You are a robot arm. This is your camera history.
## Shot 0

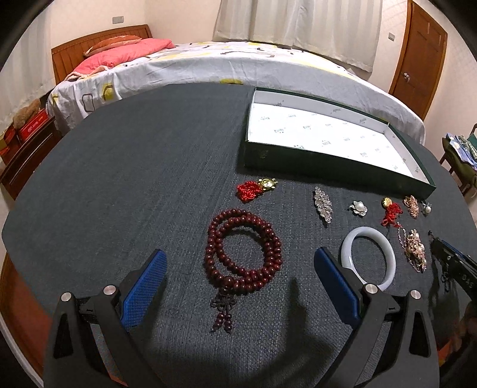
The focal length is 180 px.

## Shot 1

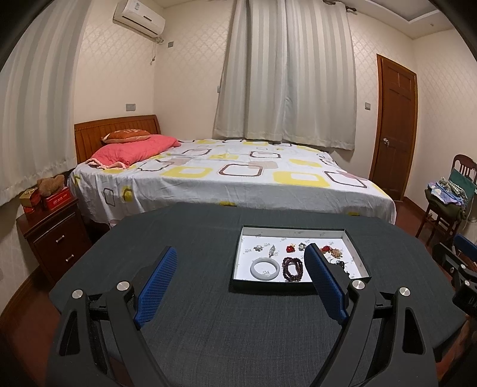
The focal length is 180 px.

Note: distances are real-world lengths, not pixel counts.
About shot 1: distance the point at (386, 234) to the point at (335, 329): 48.6 cm
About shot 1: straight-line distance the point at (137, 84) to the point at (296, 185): 214.7 cm
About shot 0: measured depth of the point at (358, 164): 17.5 cm
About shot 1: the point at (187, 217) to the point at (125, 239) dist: 23.6 cm
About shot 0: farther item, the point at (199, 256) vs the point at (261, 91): the point at (261, 91)
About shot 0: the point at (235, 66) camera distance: 48.1 cm
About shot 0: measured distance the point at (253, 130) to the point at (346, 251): 20.3 cm
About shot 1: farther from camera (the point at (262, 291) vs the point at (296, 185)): the point at (296, 185)
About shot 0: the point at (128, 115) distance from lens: 31.0 cm
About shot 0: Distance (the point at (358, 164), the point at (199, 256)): 19.1 cm
